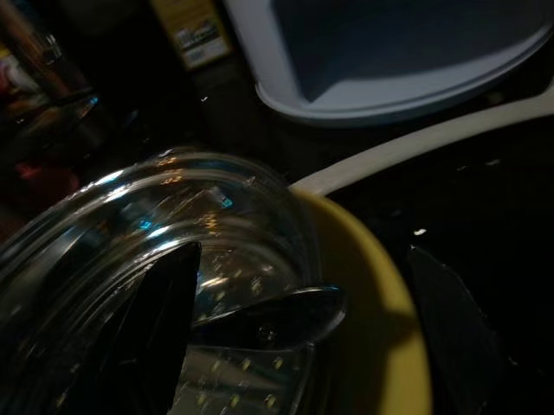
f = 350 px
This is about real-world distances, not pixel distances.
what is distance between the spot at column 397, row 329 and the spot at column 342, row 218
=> 58 millimetres
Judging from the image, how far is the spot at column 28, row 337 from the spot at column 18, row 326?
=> 7 millimetres
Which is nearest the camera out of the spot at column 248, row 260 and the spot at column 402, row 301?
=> the spot at column 402, row 301
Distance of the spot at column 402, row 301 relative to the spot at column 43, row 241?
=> 172 millimetres
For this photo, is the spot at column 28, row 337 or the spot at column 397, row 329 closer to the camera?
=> the spot at column 397, row 329
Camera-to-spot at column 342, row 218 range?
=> 164 millimetres
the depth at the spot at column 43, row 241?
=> 177 millimetres
